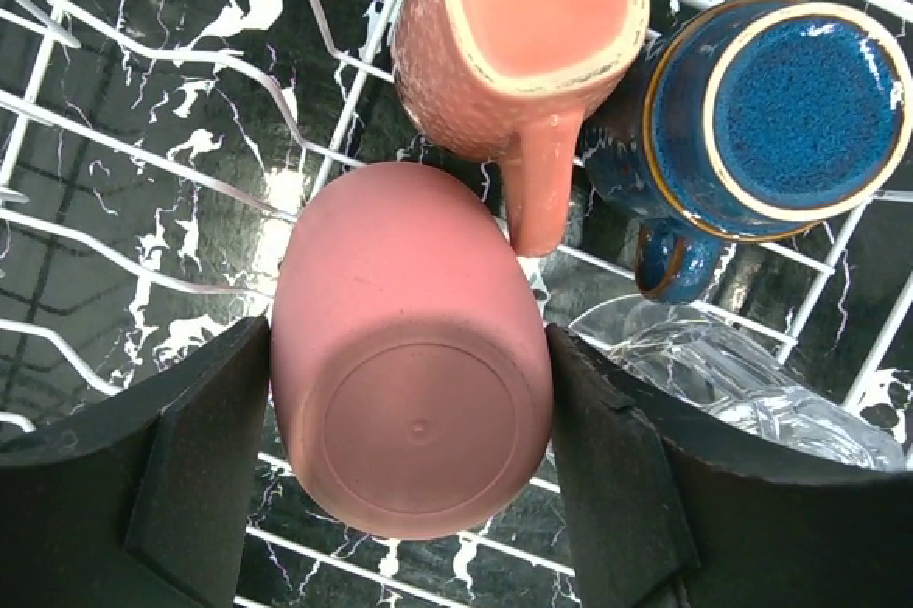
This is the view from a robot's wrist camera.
Which would be closer to the fingertips, the rack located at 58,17 or the salmon mug located at 412,391?
the salmon mug
Measure the gap from the fingertips to the dark blue cup.
3.9 inches
